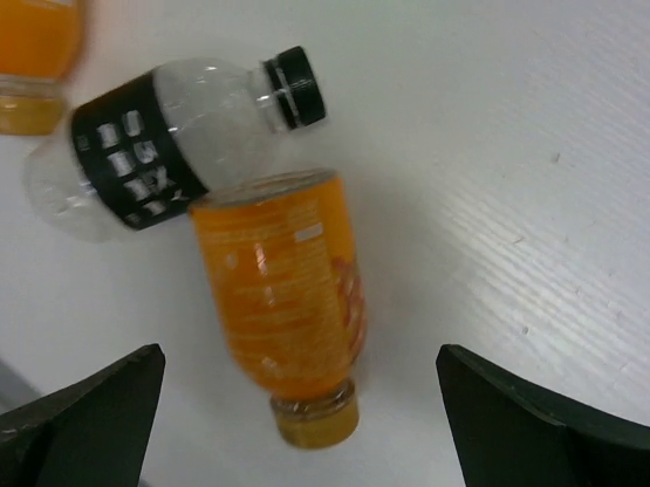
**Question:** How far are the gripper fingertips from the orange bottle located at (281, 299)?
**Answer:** Roughly 1 inch.

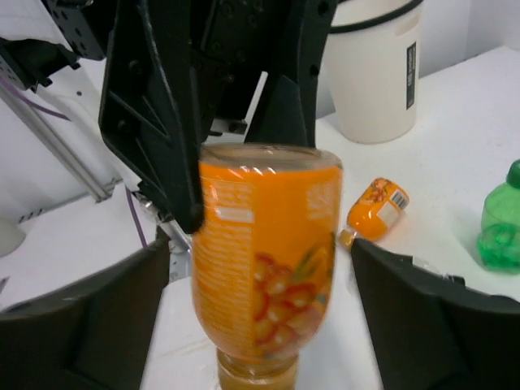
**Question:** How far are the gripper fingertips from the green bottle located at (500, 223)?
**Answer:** Roughly 13 inches.

